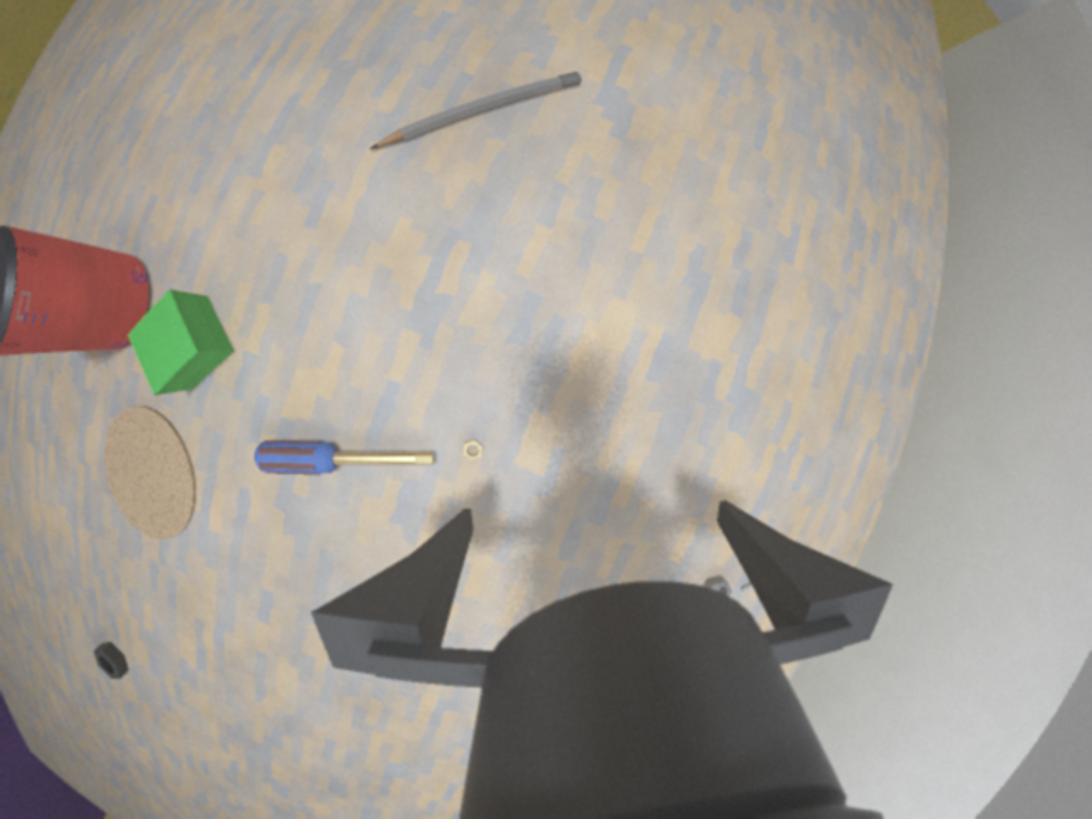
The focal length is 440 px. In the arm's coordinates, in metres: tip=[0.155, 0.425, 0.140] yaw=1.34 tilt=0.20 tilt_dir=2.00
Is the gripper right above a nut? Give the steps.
Nut: at (473, 456)
Going straight down, the gripper lands at: (557, 458)
Gap right in the picture: about -0.047 m
Gap up in the picture: about 0.005 m
Picture right, in the arm's axes = (cos(yaw), sin(yaw)) = (cos(1.34), sin(1.34)) = (0.229, 0.973)
Picture up, in the arm's axes = (-sin(yaw), cos(yaw)) = (-0.973, 0.229)
Move = gap right * picture right + gap up * picture up = -0.047 * (0.229, 0.973) + 0.005 * (-0.973, 0.229) = (-0.016, -0.045) m
New position = tip + move = (0.155, 0.425) + (-0.016, -0.045) = (0.139, 0.380) m
Distance to move = sqrt((-0.016)^2 + (-0.045)^2) = 0.048 m
Lined up (within 0.02 m)? 0.048 >= 0.02, so no
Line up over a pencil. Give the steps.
Pencil: at (480, 106)
Going straight down, the gripper lands at: (557, 458)
Gap right in the picture: about -0.041 m
Gap up in the picture: about 0.209 m
Picture right, in the arm's axes = (cos(yaw), sin(yaw)) = (cos(1.34), sin(1.34)) = (0.229, 0.973)
Picture up, in the arm's axes = (-sin(yaw), cos(yaw)) = (-0.973, 0.229)
Move = gap right * picture right + gap up * picture up = -0.041 * (0.229, 0.973) + 0.209 * (-0.973, 0.229) = (-0.213, 0.008) m
New position = tip + move = (0.155, 0.425) + (-0.213, 0.008) = (-0.058, 0.433) m
Distance to move = sqrt((-0.213)^2 + 0.008^2) = 0.213 m
Lined up to begin with (within 0.02 m)? 0.213 >= 0.02, so no
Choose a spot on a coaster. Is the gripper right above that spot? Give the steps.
Coaster: at (151, 473)
Going straight down, the gripper lands at: (557, 458)
Gap right in the picture: about -0.278 m
Gap up in the picture: about -0.002 m
Picture right, in the arm's axes = (cos(yaw), sin(yaw)) = (cos(1.34), sin(1.34)) = (0.229, 0.973)
Picture up, in the arm's axes = (-sin(yaw), cos(yaw)) = (-0.973, 0.229)
Move = gap right * picture right + gap up * picture up = -0.278 * (0.229, 0.973) + (-0.002) * (-0.973, 0.229) = (-0.062, -0.271) m
New position = tip + move = (0.155, 0.425) + (-0.062, -0.271) = (0.093, 0.154) m
Distance to move = sqrt((-0.062)^2 + (-0.271)^2) = 0.278 m
Lined up (within 0.02 m)? 0.278 >= 0.02, so no
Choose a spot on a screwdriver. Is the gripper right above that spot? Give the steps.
Screwdriver: at (325, 458)
Going straight down, the gripper lands at: (557, 458)
Gap right in the picture: about -0.130 m
Gap up in the picture: about 0.011 m
Picture right, in the arm's axes = (cos(yaw), sin(yaw)) = (cos(1.34), sin(1.34)) = (0.229, 0.973)
Picture up, in the arm's axes = (-sin(yaw), cos(yaw)) = (-0.973, 0.229)
Move = gap right * picture right + gap up * picture up = -0.130 * (0.229, 0.973) + 0.011 * (-0.973, 0.229) = (-0.040, -0.124) m
New position = tip + move = (0.155, 0.425) + (-0.040, -0.124) = (0.115, 0.301) m
Distance to move = sqrt((-0.040)^2 + (-0.124)^2) = 0.130 m
Lined up (within 0.02 m)? 0.130 >= 0.02, so no
